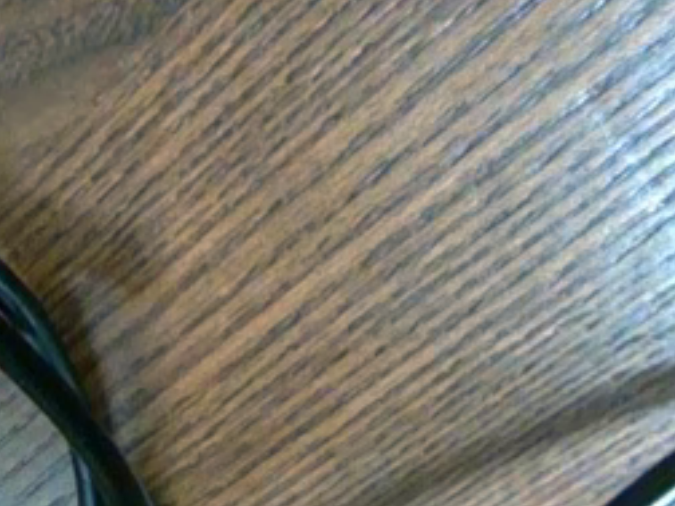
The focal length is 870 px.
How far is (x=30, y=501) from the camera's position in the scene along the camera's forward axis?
91mm

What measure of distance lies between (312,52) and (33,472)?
0.05m

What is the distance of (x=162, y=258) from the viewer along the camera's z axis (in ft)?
0.27

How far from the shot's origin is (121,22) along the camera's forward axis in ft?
0.25

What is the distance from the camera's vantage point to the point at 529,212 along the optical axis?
0.08 meters

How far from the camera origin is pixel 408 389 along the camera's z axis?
3.51 inches

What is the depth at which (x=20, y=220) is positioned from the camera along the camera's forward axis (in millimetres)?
81

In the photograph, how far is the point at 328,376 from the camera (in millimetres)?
88

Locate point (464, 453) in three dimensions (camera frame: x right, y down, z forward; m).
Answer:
(0.012, 0.020, 0.092)

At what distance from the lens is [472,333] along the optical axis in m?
0.09

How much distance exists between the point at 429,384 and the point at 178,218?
0.03 meters

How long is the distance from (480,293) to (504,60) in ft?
0.07

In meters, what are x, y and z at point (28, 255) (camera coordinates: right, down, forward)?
(-0.031, 0.000, 0.083)

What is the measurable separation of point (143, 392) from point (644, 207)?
0.05 m

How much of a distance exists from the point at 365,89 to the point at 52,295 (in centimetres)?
3.6

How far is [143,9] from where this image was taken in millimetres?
76

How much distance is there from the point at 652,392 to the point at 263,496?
40 mm

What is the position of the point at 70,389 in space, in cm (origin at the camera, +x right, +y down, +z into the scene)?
(-2.7, 1.4, 8.5)
